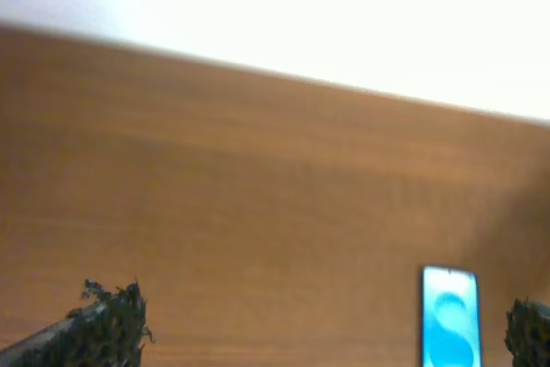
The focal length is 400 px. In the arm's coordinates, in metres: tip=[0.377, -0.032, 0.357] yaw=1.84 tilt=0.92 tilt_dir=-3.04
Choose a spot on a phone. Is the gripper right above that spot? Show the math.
Phone: pixel (451, 294)
Spot straight below the gripper: (260, 357)
Gap right in the picture ≈ 0.229 m
Gap up in the picture ≈ 0.074 m
Picture right, in the arm's axes = (cos(yaw), sin(yaw)) = (cos(1.84), sin(1.84)) = (-0.266, 0.964)
Picture up, in the arm's axes = (-sin(yaw), cos(yaw)) = (-0.964, -0.266)
Move = gap right × picture right + gap up × picture up = 0.229 × (-0.266, 0.964) + 0.074 × (-0.964, -0.266) = (-0.132, 0.201) m
New position = tip + move = (0.377, -0.032) + (-0.132, 0.201) = (0.245, 0.169) m
Distance to move = √((-0.132)² + 0.201²) = 0.240 m
Lined up (within 0.02 m)? 0.240 ≥ 0.02, so no
